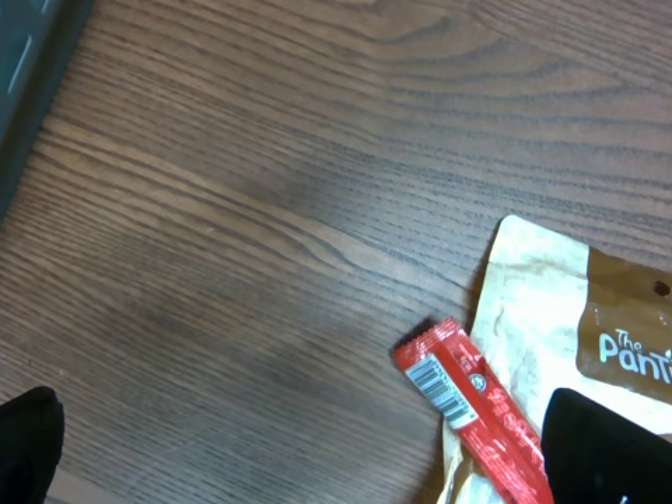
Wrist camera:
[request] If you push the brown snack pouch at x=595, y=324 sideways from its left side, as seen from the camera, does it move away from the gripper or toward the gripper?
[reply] away from the gripper
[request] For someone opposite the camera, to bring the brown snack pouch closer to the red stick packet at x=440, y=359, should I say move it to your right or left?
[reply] right
